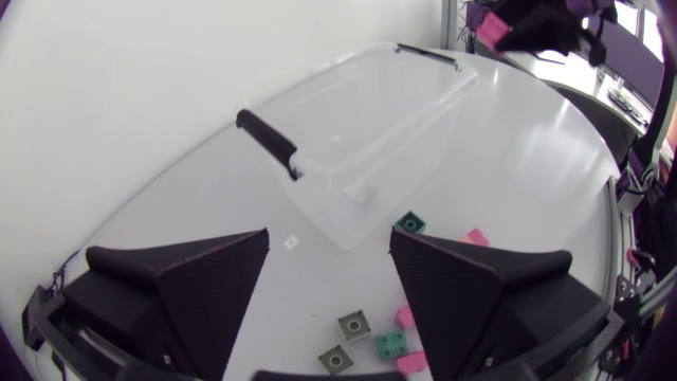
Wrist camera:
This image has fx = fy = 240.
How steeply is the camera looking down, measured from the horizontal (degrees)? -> 50
